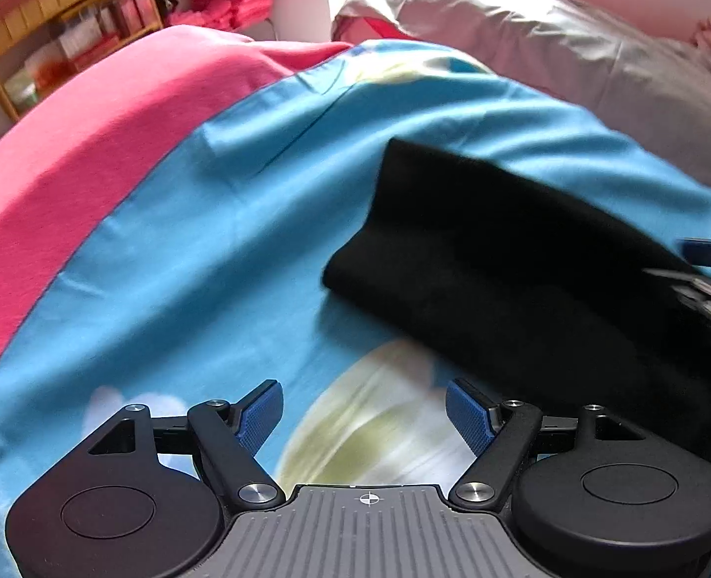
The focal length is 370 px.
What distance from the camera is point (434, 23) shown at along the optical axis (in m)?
0.632

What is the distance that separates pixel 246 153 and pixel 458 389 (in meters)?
0.238

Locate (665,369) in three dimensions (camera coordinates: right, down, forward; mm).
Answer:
(200, 51, 172)

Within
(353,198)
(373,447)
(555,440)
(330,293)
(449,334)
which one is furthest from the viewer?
(353,198)

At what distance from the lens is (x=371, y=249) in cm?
23.8

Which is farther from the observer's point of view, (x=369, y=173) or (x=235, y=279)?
(x=369, y=173)

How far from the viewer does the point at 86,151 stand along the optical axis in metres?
0.228

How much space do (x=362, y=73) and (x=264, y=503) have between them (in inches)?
14.29

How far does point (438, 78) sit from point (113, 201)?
1.012ft

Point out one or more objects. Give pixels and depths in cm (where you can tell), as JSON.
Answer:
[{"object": "black pants", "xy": [515, 276], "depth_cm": 21.9}, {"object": "wooden shelf", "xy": [55, 24]}, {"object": "grey pillow", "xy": [574, 69], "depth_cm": 54.2}, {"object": "blue bedsheet", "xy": [203, 256], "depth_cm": 22.6}, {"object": "pink blanket", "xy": [79, 157], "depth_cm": 22.6}]

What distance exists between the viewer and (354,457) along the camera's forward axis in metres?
0.174

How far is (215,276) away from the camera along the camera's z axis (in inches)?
8.70

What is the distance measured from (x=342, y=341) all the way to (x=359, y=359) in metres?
0.015

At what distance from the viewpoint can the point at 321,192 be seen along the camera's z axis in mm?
252

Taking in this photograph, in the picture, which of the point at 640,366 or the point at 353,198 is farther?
the point at 353,198

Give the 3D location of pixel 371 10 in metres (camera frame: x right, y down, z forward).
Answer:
(0.031, -0.627, 0.659)

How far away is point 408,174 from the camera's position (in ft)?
0.814

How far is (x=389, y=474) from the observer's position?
6.62 inches
